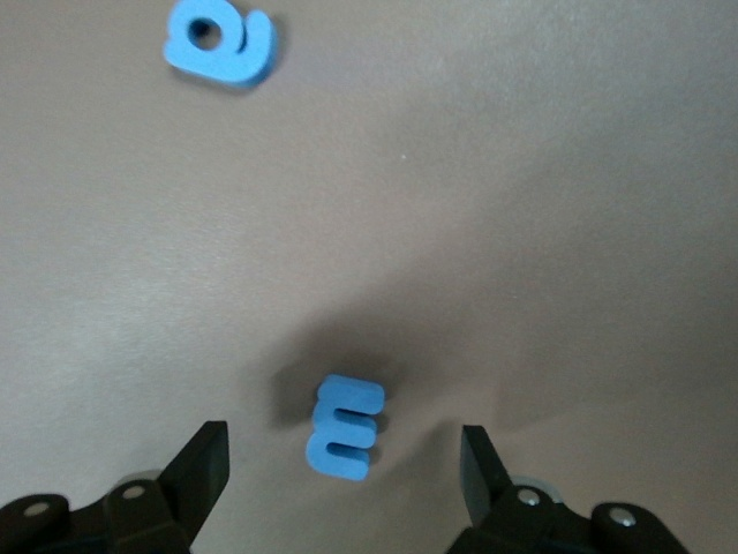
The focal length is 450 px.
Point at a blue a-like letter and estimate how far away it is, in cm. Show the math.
Location: (219, 43)
Endpoints: (167, 25), (272, 56)
Apparent size = √((272 - 167)² + (56 - 25)²) = 109 px
Physical size ≈ 3.5 cm
Distance = focal length × physical size / apparent size = 450 × 3.5 / 109 = 14.4 cm
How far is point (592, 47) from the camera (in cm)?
14.1
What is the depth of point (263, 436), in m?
0.17
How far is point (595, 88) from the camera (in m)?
0.14
